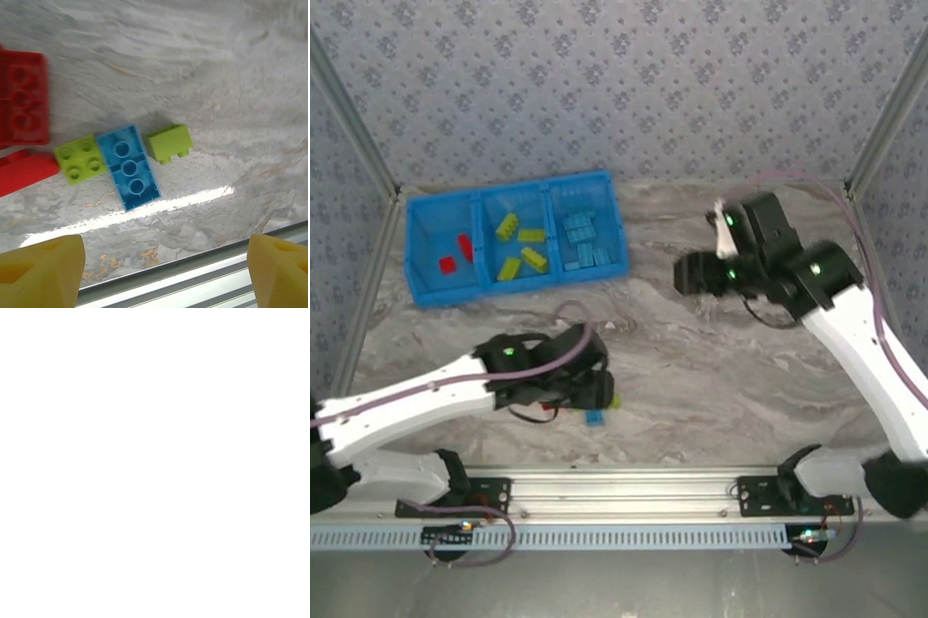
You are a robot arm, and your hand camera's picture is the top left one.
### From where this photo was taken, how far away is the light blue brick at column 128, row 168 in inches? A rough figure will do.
8

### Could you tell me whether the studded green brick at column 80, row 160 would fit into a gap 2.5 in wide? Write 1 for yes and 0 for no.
1

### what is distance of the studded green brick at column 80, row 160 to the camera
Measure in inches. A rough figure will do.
7

